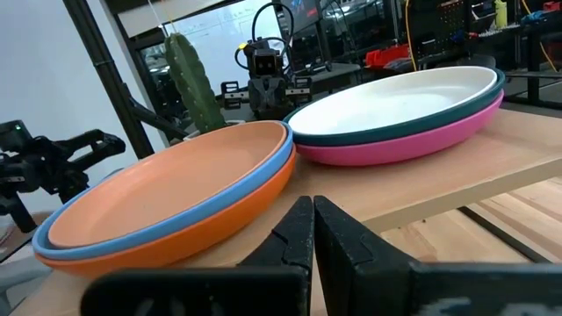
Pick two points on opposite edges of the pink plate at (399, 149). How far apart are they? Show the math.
Actual size: about 13.2 cm
Edge pixels: (317, 161), (493, 115)
Size in the image = sqrt((493 - 317)^2 + (161 - 115)^2) = 182 px
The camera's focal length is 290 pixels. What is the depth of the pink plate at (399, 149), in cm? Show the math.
Depth = focal length * actual size / size in the image = 290 * 13.2 / 182 = 21.0 cm
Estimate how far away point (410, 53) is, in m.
2.426
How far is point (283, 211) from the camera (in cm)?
20.4
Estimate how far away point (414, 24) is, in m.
2.198
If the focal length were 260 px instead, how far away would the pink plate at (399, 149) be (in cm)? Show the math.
Depth = focal length * actual size / size in the image = 260 * 13.2 / 182 = 18.9 cm
